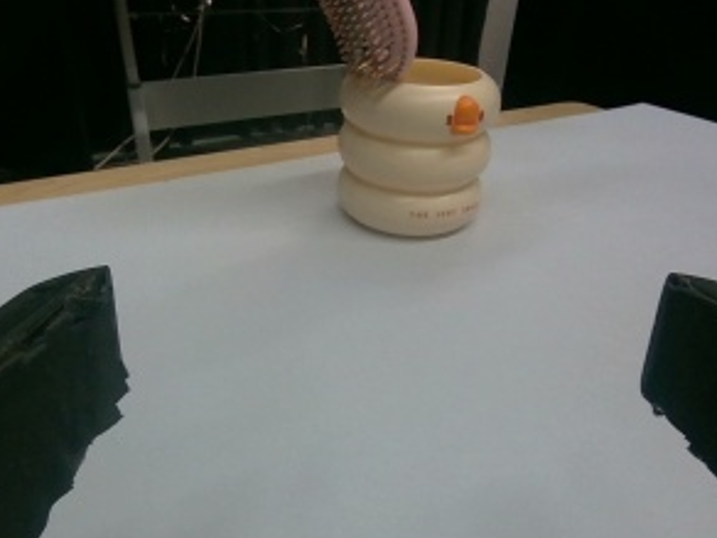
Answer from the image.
- Would you say point <602, 379> or point <271, 229> is farther from the camera?
- Point <271, 229> is farther.
- Does point <615, 428> fall at a range of less than 300 mm from the camera? Write 1 for yes and 0 for no.
- 1
- Less than 200 mm between the lens and point <173, 237>? Write 1 for yes and 0 for no.
- 0
